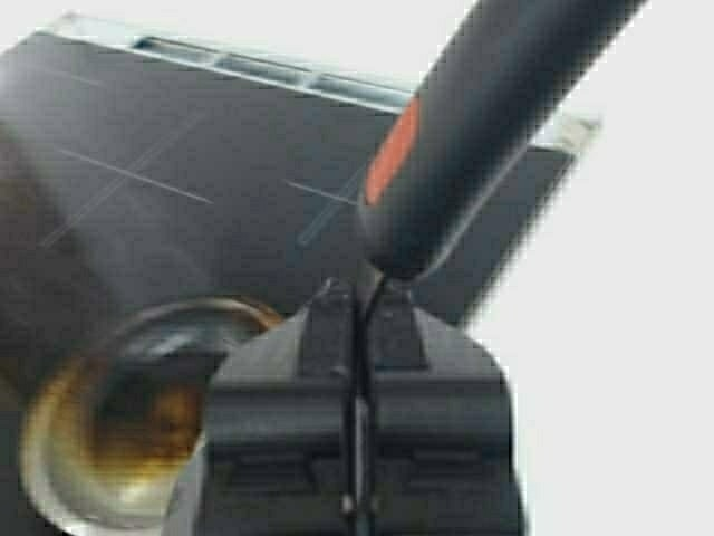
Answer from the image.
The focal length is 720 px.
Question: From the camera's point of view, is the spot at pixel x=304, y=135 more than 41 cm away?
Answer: yes

